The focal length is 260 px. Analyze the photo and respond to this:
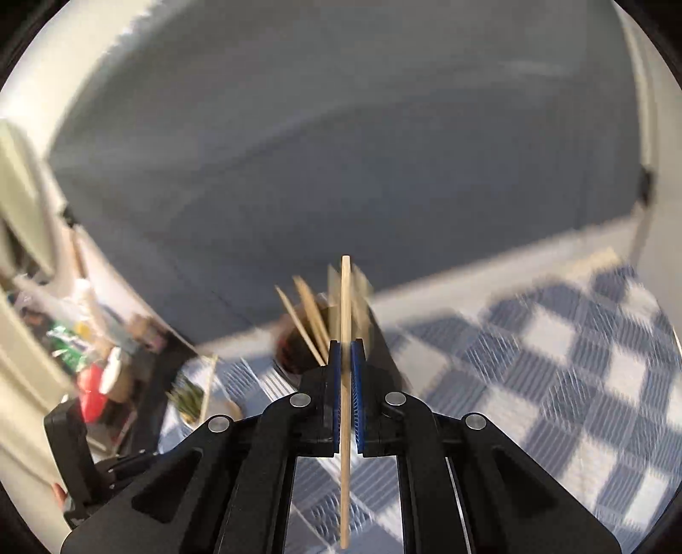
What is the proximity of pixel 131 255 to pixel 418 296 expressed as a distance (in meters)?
0.561

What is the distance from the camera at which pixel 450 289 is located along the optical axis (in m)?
0.424

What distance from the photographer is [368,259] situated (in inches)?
16.15

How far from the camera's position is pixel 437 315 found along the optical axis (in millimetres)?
397

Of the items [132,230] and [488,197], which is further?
[132,230]

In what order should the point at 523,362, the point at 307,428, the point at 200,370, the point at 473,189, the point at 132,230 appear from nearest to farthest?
1. the point at 307,428
2. the point at 523,362
3. the point at 473,189
4. the point at 132,230
5. the point at 200,370

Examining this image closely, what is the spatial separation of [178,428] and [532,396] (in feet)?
2.056

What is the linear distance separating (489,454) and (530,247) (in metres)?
0.468

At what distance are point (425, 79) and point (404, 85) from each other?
0.028m

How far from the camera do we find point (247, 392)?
42.8cm

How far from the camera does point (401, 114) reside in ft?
0.856

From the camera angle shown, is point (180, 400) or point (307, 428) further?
point (180, 400)

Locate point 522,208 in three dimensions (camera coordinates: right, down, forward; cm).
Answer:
(29.1, -12.1, 33.5)

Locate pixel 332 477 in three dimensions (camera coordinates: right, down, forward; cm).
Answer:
(-1.0, 25.1, 27.4)

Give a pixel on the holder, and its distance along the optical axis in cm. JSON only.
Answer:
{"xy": [299, 345], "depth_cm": 26.5}

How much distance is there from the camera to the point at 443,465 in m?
0.050

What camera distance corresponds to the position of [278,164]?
0.306 m

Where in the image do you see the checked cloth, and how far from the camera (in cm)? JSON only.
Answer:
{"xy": [554, 362], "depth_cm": 25.4}

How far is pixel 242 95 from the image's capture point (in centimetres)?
24.1
